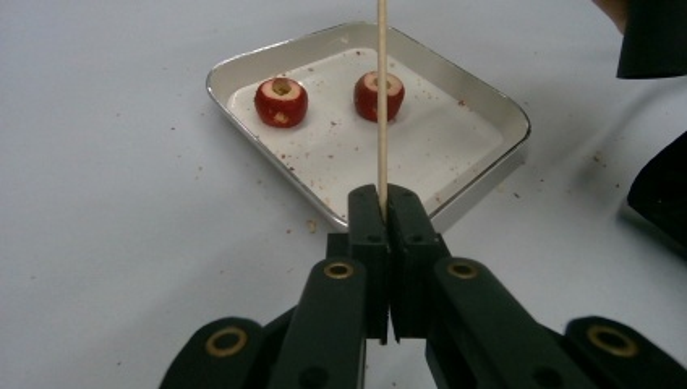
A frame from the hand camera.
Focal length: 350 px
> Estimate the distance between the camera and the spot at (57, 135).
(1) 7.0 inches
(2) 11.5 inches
1
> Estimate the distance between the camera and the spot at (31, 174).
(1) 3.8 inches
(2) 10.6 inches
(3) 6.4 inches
3
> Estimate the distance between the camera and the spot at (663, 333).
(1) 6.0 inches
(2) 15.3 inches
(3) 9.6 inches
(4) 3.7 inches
1
